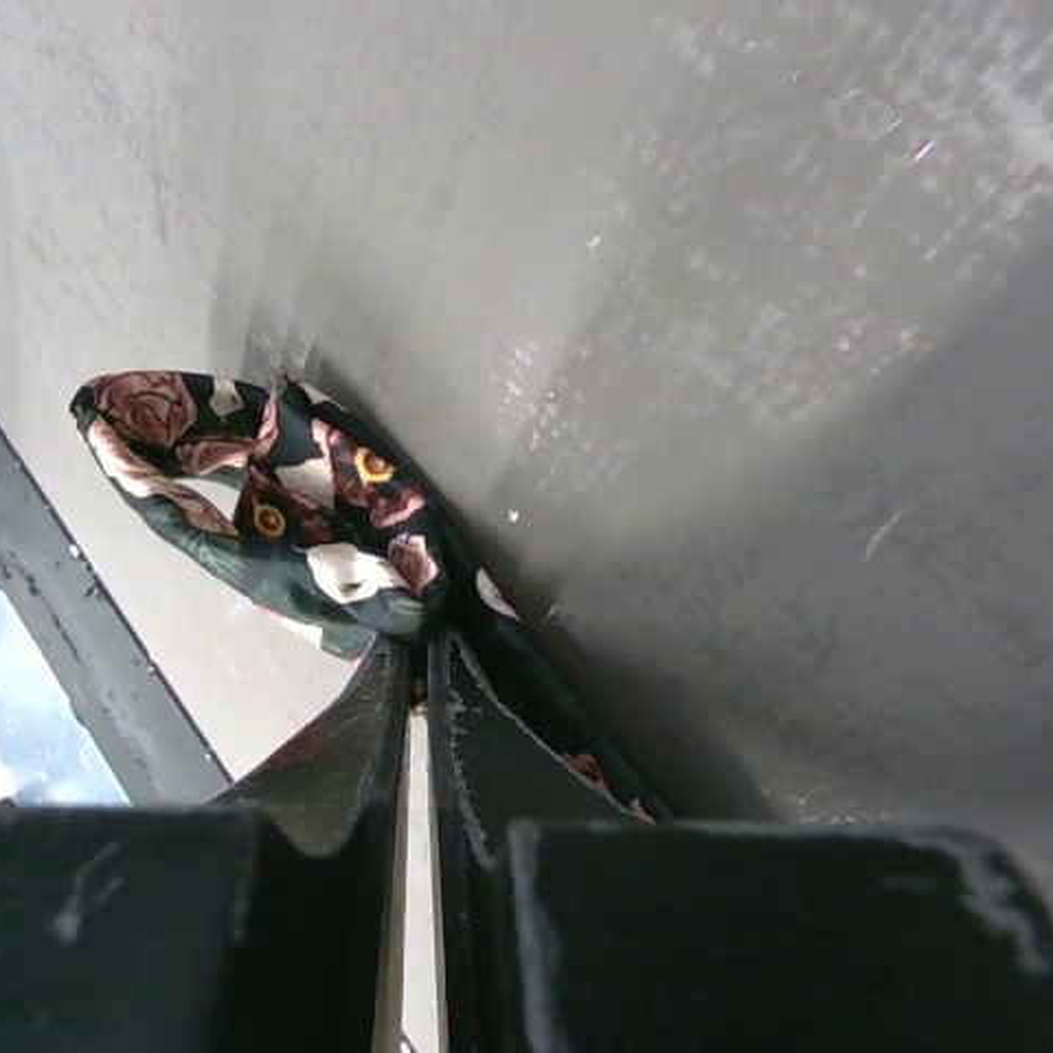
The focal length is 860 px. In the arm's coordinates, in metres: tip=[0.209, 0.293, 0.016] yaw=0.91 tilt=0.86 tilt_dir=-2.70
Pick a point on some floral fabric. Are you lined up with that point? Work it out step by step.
Floral fabric: at (336, 538)
Where the gripper would land if it went straight down: (451, 634)
Gap right in the image ≈ -0.016 m
Gap up in the image ≈ 0.017 m
Image right, in the arm's axes = (cos(yaw), sin(yaw)) = (cos(0.91), sin(0.91)) = (0.614, 0.790)
Image up, in the arm's axes = (-sin(yaw), cos(yaw)) = (-0.790, 0.614)
Move = gap right × image right + gap up × image up = -0.016 × (0.614, 0.790) + 0.017 × (-0.790, 0.614) = (-0.023, -0.002) m
Goal = tip + move = (0.209, 0.293) + (-0.023, -0.002) = (0.186, 0.291) m
Distance to move = √((-0.023)² + (-0.002)²) = 0.023 m
Lined up (within 0.02 m)? 0.023 ≥ 0.02, so no
